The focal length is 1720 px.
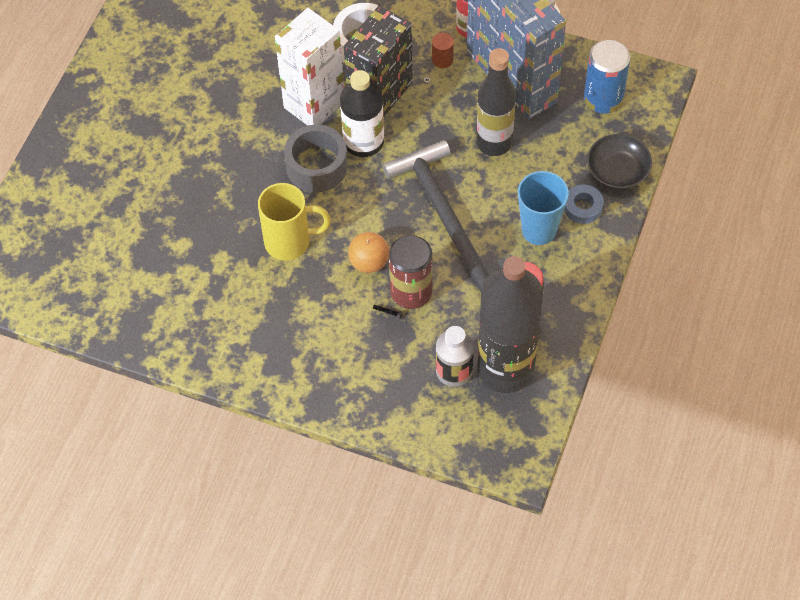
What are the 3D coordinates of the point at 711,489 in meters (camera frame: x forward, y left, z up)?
(3.460, -0.626, -0.381)

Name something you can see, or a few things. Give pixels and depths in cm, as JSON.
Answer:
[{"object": "bowl", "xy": [619, 161], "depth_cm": 282.0}, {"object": "cup", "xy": [541, 206], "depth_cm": 275.0}]

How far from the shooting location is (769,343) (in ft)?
11.87

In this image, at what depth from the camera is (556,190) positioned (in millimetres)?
2702

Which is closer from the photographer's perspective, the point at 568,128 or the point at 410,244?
the point at 410,244

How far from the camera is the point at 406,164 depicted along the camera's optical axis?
9.187 ft

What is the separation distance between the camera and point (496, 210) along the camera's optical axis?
2783 millimetres

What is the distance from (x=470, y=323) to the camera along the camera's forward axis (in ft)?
8.80

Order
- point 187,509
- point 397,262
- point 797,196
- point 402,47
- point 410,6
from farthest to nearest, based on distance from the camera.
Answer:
point 797,196
point 187,509
point 410,6
point 402,47
point 397,262

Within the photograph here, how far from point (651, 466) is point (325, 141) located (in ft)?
3.58

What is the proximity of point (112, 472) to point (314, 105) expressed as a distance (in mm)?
1058

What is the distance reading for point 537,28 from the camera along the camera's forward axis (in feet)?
8.80

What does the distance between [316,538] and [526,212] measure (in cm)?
103.9

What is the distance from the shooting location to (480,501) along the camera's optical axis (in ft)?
11.34

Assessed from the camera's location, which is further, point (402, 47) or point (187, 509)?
point (187, 509)

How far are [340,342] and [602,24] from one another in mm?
1638

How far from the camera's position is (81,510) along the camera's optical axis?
346.0 cm

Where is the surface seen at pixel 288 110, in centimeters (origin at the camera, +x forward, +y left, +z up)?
(288.2, 18.7, 31.7)
